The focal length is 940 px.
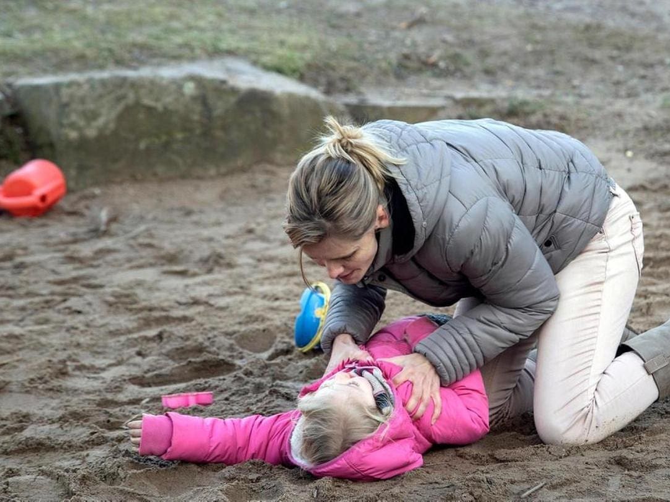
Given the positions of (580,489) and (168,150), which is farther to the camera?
(168,150)

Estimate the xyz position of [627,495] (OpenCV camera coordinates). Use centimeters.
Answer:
(81, 68, 258)

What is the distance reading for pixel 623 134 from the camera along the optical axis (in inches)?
271

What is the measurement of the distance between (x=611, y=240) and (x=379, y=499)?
118cm

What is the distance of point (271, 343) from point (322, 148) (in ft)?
5.69

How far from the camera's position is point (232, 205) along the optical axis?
6.44m

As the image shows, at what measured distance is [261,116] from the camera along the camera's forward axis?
685 centimetres

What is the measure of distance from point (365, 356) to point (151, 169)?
4104 mm

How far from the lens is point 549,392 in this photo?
3.08 metres

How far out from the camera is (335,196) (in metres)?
2.67

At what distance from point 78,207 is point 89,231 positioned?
449mm

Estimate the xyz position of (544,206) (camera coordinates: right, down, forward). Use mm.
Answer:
(674, -145, 2987)

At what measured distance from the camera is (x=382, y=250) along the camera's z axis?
9.36 feet

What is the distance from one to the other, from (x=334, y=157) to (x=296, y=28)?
237 inches

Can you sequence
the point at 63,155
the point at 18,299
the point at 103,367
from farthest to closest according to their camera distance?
the point at 63,155 > the point at 18,299 > the point at 103,367

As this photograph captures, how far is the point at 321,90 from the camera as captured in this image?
7395mm

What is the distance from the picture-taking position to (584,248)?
10.3 feet

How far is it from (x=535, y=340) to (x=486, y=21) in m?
6.51

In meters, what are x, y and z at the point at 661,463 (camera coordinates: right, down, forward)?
(0.97, 0.63, 2.75)

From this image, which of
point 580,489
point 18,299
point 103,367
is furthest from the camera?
point 18,299

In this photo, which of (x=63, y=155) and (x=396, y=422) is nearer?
(x=396, y=422)

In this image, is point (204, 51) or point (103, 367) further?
point (204, 51)

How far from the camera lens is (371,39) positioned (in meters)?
8.52
